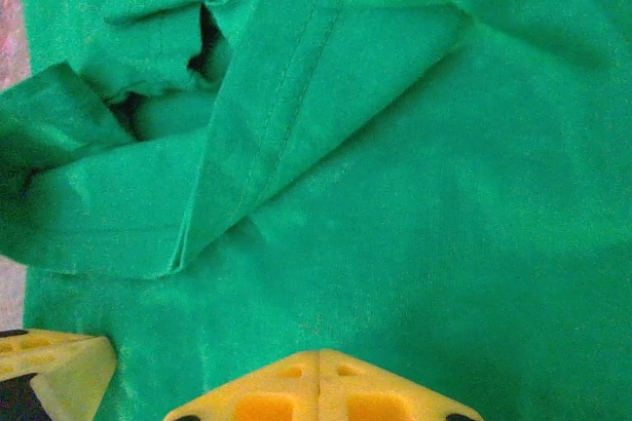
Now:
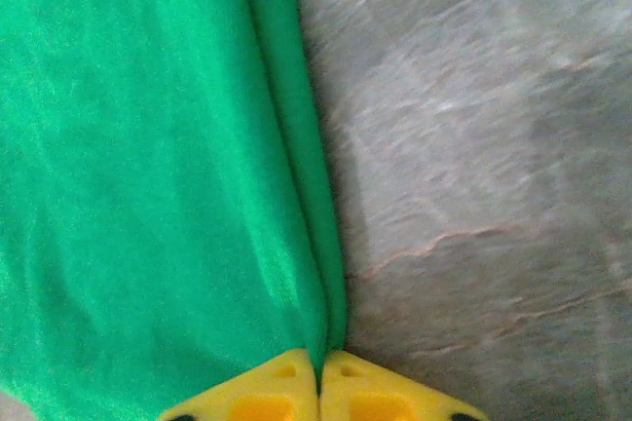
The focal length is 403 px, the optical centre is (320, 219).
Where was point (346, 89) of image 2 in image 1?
out of view
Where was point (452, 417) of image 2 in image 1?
on the gripper
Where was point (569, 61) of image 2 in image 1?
out of view
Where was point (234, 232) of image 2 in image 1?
out of view
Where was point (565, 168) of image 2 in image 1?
out of view
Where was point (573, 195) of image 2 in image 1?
out of view
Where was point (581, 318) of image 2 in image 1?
out of view
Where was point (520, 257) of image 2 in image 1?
out of view
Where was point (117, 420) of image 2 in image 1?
out of view
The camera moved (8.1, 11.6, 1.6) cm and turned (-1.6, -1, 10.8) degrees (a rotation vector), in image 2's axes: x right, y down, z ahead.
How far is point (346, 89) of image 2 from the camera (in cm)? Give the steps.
Match in image 1: out of view, so can't triangulate
Depth ≈ 8.0 cm
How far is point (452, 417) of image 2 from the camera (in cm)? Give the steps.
Match in image 1: it moves with the camera, so can't triangulate
Depth ≈ 6.2 cm
